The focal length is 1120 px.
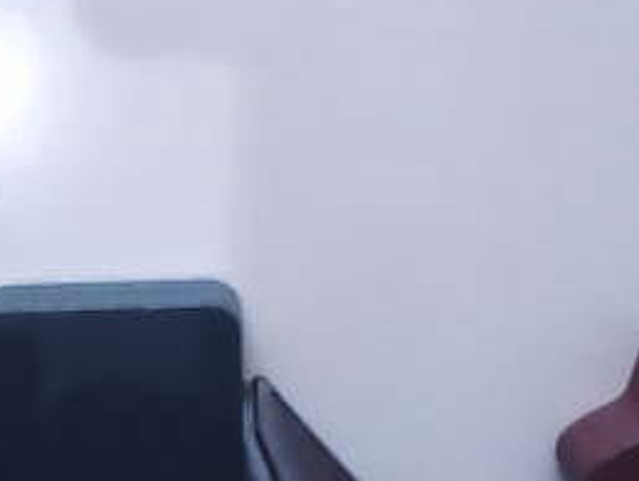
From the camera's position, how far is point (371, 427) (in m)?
0.145

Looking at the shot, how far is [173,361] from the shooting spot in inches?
4.82

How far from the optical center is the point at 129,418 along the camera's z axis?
0.123 meters

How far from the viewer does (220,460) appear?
0.124 metres

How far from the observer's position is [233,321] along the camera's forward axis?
0.402 feet

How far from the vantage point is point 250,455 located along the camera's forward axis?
123mm

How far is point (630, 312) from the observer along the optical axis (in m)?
0.143
